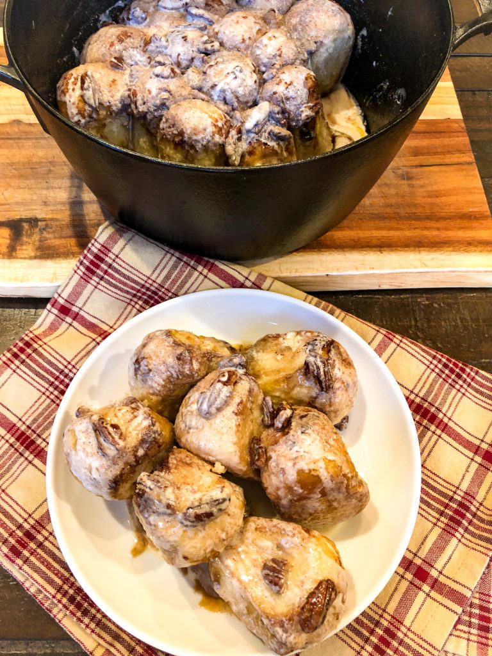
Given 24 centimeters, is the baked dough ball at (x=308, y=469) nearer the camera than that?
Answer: no
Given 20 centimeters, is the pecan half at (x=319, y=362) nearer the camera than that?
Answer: no
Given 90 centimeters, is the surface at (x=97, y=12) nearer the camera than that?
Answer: yes
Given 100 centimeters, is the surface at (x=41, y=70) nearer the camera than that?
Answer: yes
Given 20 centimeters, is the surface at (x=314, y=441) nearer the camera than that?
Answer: no
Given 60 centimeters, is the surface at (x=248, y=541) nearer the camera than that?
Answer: yes
